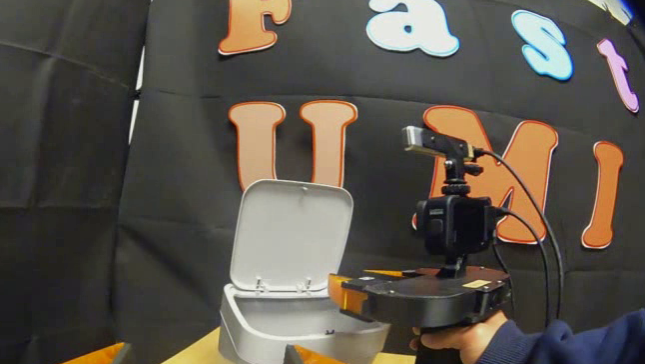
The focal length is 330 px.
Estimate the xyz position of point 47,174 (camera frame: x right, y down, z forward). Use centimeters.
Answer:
(-58.6, -2.8, 50.2)

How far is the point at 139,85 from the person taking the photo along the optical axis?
32.17 inches

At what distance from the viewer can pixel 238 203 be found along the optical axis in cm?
84.2

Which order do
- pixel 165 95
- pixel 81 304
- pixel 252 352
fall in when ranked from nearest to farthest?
pixel 252 352 → pixel 81 304 → pixel 165 95

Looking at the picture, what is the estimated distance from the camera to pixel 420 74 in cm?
73.3

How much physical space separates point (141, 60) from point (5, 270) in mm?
802

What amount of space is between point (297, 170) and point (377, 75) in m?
0.344

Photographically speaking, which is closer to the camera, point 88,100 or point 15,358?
point 15,358

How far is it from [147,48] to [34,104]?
0.475m

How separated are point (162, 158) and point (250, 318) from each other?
0.569 metres

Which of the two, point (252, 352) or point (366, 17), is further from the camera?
point (366, 17)

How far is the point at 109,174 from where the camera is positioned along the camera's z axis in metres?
0.727

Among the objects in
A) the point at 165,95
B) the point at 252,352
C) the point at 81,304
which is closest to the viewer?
the point at 252,352

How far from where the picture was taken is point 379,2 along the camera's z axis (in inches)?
30.04

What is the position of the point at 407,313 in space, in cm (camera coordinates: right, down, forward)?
(6.6, 9.7, 19.9)

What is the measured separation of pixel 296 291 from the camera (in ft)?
1.802

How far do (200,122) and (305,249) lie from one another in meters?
0.539

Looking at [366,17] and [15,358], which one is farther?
[366,17]

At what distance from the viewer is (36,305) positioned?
0.451m

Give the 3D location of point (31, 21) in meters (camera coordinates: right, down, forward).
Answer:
(-0.570, -0.429, 0.389)

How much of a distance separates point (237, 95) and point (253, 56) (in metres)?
0.138

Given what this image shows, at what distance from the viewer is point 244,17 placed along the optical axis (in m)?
0.830

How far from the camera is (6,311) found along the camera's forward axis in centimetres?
36.4
